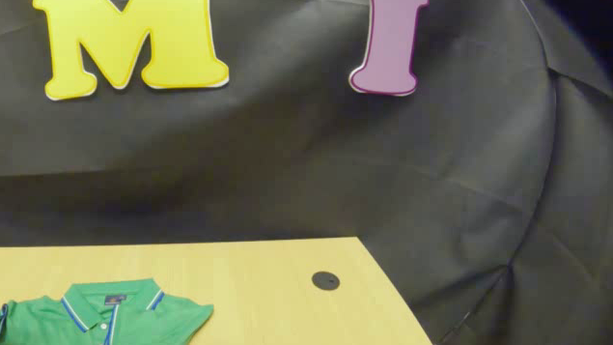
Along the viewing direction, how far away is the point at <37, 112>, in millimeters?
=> Around 424mm.
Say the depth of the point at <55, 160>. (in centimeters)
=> Around 47.0cm.
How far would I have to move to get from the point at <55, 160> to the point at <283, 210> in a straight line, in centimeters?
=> About 50.0cm.
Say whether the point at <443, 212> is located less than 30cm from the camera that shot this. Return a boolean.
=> false
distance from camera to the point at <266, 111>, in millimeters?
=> Looks like 566mm.
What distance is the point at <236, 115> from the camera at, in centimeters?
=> The point at <236, 115> sits about 55.5cm away.
